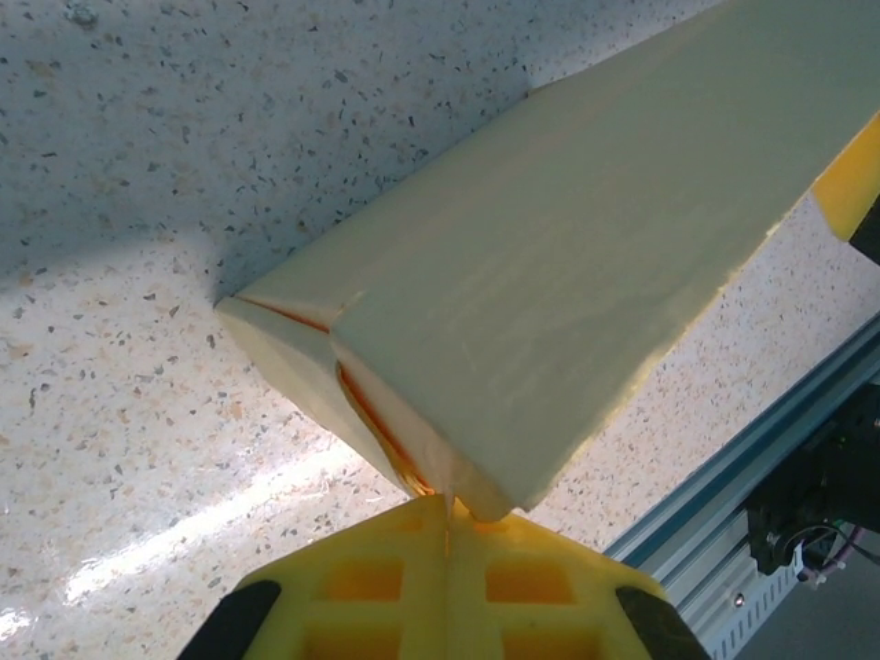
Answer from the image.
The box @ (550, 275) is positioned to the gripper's right.
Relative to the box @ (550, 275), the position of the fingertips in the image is lower.
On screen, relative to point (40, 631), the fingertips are higher.
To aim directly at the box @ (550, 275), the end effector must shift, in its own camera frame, up.
